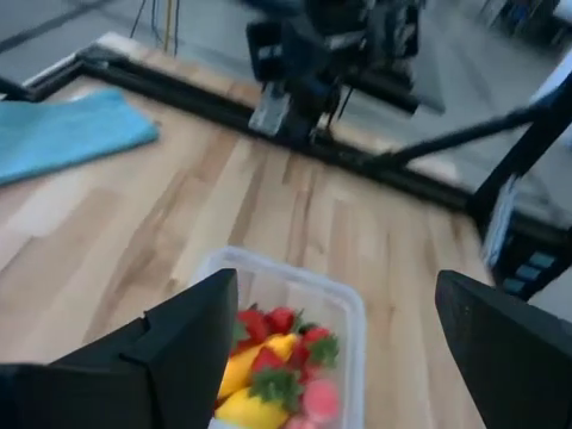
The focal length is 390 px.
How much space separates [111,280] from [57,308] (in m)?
0.049

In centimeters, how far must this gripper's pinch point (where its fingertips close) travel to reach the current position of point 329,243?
39.0

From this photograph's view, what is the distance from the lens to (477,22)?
14.885 ft

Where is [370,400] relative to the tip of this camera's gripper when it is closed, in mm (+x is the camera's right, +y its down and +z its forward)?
(66, 159, 255)

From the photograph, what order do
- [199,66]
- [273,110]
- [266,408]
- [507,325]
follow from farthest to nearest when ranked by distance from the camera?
[199,66]
[273,110]
[266,408]
[507,325]

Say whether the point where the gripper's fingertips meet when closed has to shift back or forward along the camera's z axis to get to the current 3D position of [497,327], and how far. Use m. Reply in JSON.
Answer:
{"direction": "back", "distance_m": 0.033}

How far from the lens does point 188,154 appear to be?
0.536 m

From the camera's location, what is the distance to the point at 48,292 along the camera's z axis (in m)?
0.345

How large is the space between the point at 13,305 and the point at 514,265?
27.35 inches

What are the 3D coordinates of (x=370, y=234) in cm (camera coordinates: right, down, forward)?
(11.8, 2.8, 53.4)

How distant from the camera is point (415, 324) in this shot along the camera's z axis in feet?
1.466

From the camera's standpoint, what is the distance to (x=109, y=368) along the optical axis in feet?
0.189

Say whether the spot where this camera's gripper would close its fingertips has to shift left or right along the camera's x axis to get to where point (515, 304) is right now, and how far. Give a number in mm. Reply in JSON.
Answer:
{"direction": "right", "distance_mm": 33}

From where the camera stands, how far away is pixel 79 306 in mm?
344

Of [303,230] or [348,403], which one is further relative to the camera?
[303,230]

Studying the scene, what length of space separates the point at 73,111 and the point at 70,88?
0.216 ft

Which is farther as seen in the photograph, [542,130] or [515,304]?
[542,130]

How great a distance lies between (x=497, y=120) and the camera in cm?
53.2

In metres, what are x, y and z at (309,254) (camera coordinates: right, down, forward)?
(0.029, 0.049, 0.473)

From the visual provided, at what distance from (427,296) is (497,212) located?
0.641 feet

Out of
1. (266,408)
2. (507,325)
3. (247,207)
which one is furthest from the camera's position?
(247,207)

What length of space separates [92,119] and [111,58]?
0.164 metres

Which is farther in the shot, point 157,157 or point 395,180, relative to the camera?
point 395,180

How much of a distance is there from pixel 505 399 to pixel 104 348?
0.076m

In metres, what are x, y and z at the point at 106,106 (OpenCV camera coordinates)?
(-0.247, -0.149, 0.545)

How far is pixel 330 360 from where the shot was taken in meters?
0.379

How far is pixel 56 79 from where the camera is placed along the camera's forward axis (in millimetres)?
548
